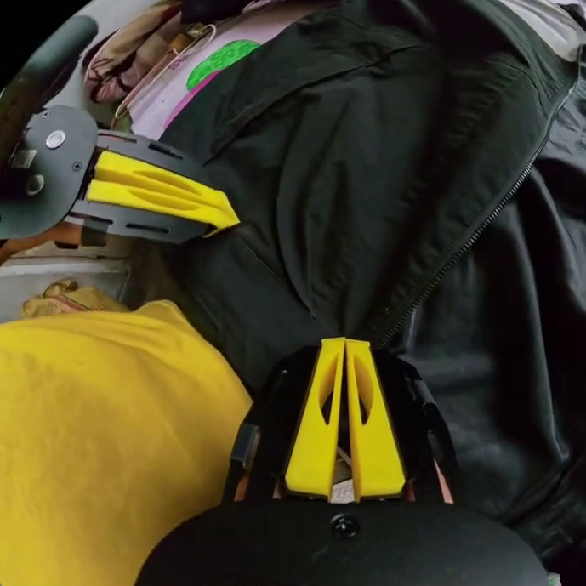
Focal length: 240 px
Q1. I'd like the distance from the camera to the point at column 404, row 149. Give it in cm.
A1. 15.4 cm

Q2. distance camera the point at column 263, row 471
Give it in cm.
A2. 5.5 cm

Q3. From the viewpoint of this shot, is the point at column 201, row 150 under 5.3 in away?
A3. no

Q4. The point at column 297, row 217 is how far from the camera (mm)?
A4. 191 mm

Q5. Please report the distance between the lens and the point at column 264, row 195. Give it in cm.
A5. 21.2 cm

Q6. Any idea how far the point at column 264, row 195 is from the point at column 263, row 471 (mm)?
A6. 210 mm

